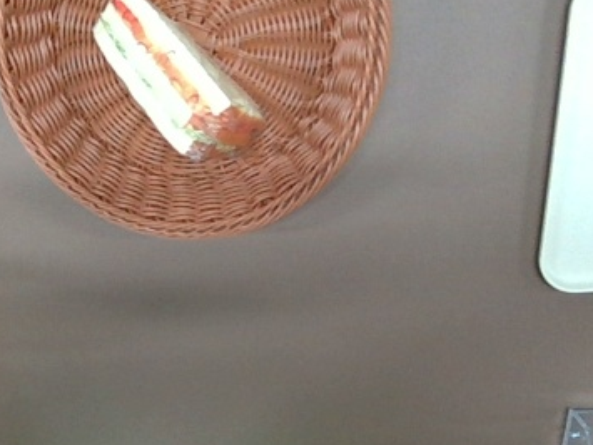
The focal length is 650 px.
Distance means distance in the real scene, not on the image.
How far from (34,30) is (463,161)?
36.2cm

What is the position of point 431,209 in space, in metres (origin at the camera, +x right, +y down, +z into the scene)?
(0.114, -0.009, 0.582)

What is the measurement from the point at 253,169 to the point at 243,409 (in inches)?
9.71

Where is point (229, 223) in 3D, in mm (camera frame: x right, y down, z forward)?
(-54, 1, 520)

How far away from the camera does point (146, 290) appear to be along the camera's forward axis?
59.0cm

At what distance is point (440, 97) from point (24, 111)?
1.082ft

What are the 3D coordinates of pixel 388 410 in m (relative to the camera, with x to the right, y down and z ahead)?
(0.090, 0.186, 0.642)

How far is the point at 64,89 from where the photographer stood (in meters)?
0.520

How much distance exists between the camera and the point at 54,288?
585 mm

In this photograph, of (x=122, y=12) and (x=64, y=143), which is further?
(x=64, y=143)

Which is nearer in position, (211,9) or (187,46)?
(187,46)

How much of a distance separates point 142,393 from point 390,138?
0.337 metres

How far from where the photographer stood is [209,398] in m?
0.628

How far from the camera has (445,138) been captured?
56.4cm

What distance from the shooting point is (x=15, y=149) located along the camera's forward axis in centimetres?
54.5

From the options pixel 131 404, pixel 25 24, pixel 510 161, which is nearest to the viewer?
pixel 25 24

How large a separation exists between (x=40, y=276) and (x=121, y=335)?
9.4 cm

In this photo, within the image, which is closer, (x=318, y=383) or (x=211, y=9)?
(x=211, y=9)

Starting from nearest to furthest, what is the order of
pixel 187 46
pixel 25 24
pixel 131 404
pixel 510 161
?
1. pixel 187 46
2. pixel 25 24
3. pixel 510 161
4. pixel 131 404

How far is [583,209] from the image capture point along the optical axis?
589 millimetres

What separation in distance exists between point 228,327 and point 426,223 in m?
0.202

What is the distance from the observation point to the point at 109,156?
0.536 meters

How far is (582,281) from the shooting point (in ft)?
1.992
